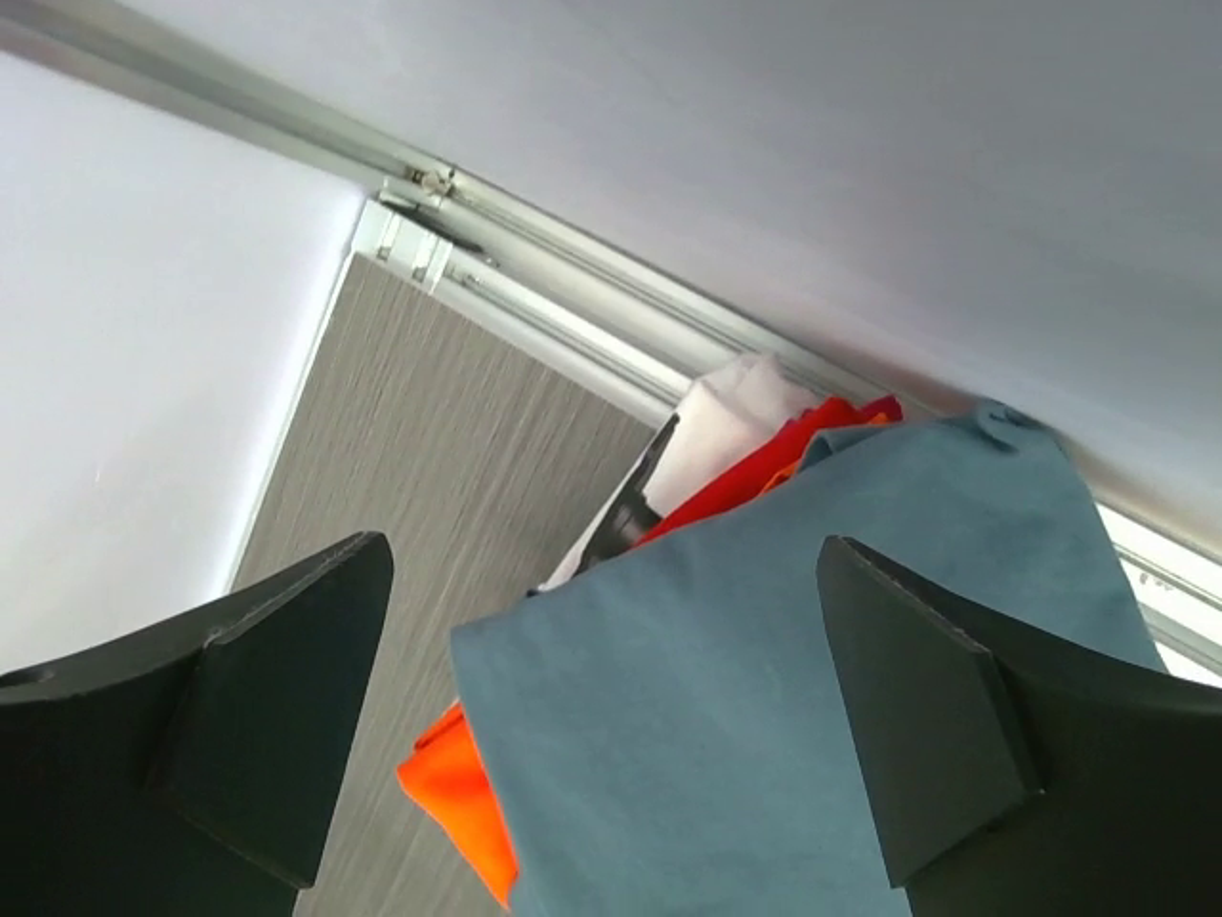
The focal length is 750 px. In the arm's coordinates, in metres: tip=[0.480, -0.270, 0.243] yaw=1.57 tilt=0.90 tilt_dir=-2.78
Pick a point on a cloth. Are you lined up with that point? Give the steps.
Cloth: pixel (655, 711)
Where the gripper would land if lowered vertically: (757, 491)
Error right in the image ≈ -0.035 m
Error up in the image ≈ -0.083 m
Image right, in the arm's axes = (cos(yaw), sin(yaw)) = (cos(1.57), sin(1.57)) = (0.001, 1.000)
Image up, in the arm's axes = (-sin(yaw), cos(yaw)) = (-1.000, 0.001)
Move = error right · image right + error up · image up = -0.035 · (0.001, 1.000) + (-0.083) · (-1.000, 0.001) = (0.083, -0.035) m
New position = tip + move = (0.480, -0.270) + (0.083, -0.035) = (0.563, -0.305) m
Distance to move = √(0.083² + (-0.035)²) = 0.090 m
Lined up (within 0.02 m)? 0.090 ≥ 0.02, so no
